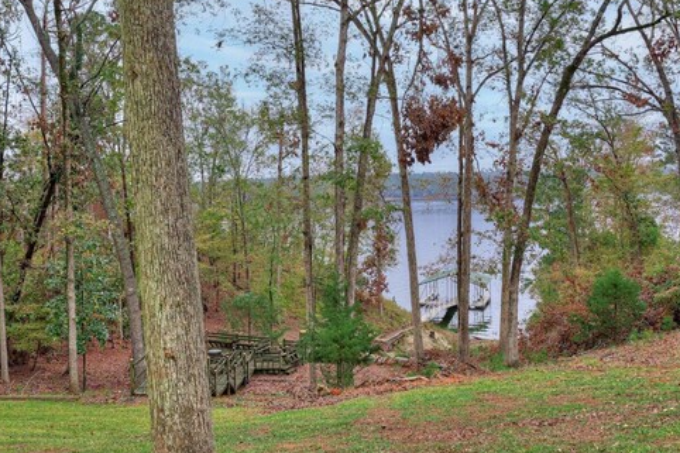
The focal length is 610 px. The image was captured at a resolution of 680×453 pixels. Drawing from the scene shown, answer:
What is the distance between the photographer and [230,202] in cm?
2932

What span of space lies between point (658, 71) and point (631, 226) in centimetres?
819

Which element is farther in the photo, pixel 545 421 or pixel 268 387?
pixel 268 387

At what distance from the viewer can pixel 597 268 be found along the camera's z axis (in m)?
19.9

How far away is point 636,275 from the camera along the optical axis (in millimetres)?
16957

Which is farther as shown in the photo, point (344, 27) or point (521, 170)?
point (521, 170)

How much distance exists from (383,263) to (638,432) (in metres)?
26.1

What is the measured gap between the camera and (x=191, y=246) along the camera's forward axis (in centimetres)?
364

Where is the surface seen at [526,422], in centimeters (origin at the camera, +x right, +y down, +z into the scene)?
(212, 223, 689)

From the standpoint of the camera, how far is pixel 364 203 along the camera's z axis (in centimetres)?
2615

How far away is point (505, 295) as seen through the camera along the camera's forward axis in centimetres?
1452

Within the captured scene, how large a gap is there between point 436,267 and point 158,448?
22104mm

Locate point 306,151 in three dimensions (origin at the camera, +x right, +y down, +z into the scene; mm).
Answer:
(-760, -1715, 14060)

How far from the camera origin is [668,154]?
22499 mm

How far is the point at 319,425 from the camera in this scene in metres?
8.23

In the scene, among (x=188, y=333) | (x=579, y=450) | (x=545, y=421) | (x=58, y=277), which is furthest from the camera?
(x=58, y=277)

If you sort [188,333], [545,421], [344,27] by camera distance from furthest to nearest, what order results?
1. [344,27]
2. [545,421]
3. [188,333]

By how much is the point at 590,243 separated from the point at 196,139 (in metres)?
18.1

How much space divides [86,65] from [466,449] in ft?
49.3

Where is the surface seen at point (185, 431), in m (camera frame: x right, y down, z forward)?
(-0.89, 1.18, 3.51)

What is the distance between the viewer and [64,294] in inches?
687

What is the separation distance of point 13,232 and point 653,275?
17.6 meters
